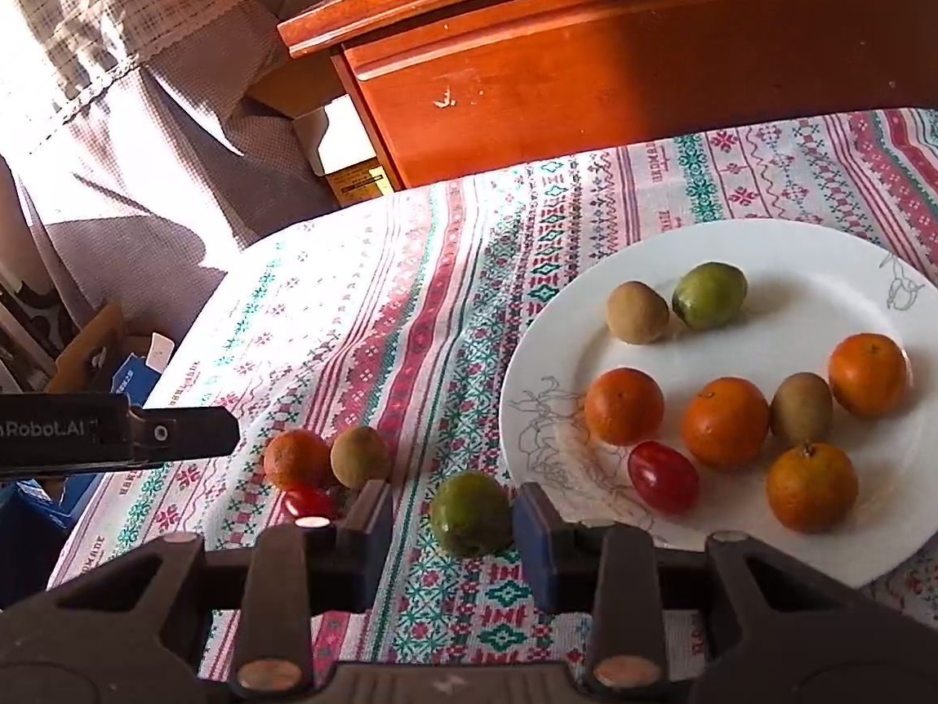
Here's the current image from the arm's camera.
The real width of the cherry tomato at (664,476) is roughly 2.1cm.
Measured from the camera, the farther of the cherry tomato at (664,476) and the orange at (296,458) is the orange.
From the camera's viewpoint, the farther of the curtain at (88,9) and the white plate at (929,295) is the curtain.
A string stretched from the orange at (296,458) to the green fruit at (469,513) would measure 9.6cm.
